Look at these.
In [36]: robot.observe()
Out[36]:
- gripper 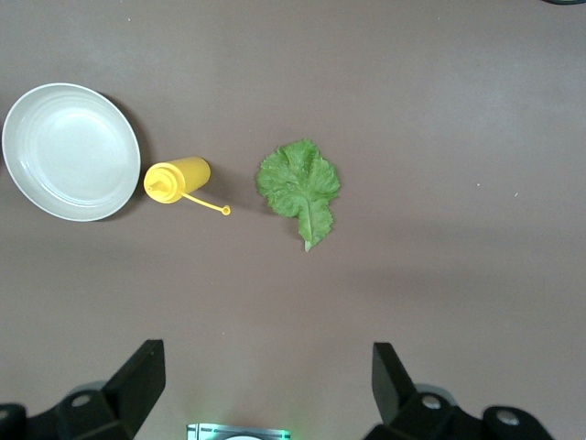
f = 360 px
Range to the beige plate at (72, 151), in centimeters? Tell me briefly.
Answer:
About 53.1 cm.
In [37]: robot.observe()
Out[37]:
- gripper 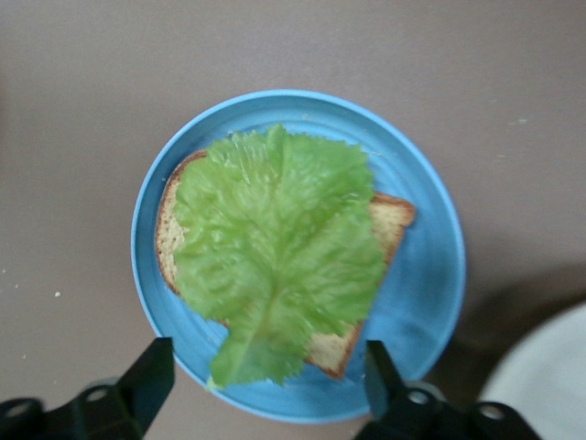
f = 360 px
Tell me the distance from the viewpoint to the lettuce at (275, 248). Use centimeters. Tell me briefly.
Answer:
Approximately 18.6 cm.
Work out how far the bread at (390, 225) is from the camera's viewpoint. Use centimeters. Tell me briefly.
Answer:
The depth is 18.7 cm.
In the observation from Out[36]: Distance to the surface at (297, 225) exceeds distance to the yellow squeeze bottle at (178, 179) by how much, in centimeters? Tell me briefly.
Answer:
15.8 cm, approximately.
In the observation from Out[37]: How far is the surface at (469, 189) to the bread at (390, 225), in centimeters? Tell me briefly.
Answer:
Looks like 5.0 cm.
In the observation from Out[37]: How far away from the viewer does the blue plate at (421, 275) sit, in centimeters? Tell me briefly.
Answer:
Its depth is about 19.7 cm.
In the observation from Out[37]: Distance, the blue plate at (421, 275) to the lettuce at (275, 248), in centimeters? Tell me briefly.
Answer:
Approximately 8.3 cm.
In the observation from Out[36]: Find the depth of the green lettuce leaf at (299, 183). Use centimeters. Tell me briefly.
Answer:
The depth is 53.0 cm.
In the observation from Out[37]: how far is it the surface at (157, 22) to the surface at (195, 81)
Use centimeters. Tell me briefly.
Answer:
It's about 4.4 cm.
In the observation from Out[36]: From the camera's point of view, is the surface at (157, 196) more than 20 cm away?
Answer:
Yes.
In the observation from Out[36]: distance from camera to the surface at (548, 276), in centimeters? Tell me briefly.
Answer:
Approximately 58.9 cm.
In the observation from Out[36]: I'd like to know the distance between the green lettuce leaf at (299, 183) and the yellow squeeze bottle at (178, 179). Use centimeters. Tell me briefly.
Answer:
Close to 18.6 cm.
